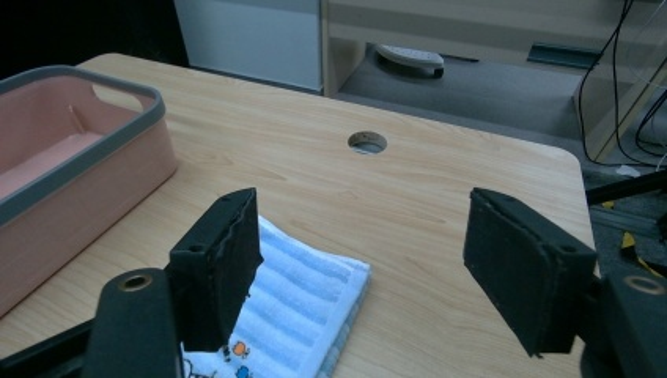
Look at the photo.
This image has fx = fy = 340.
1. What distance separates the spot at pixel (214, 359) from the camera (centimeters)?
22.9
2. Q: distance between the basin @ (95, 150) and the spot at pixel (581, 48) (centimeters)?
138.6
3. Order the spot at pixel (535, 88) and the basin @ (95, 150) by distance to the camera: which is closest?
basin @ (95, 150)
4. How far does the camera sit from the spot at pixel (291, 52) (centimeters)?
150.2
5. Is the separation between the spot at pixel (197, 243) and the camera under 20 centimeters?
Yep
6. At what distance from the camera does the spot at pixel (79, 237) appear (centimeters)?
30.1
